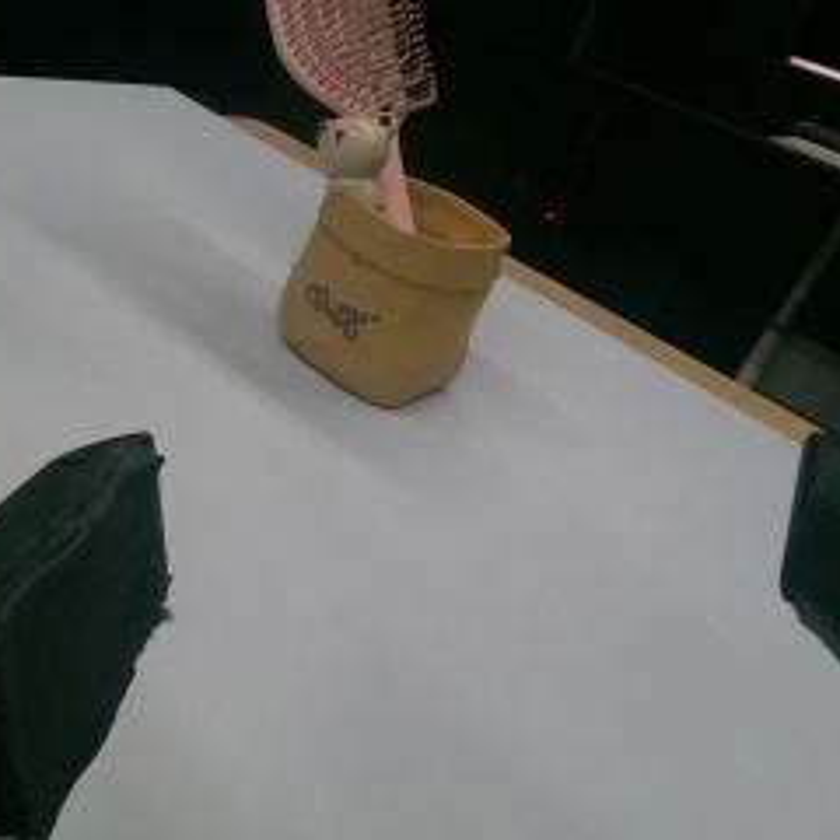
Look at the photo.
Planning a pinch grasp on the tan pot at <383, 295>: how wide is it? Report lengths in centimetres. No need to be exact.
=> 8
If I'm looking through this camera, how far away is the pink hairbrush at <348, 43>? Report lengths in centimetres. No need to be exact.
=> 32
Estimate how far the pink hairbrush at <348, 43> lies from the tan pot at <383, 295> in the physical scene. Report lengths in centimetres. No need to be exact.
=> 11
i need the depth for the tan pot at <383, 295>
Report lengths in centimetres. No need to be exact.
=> 30
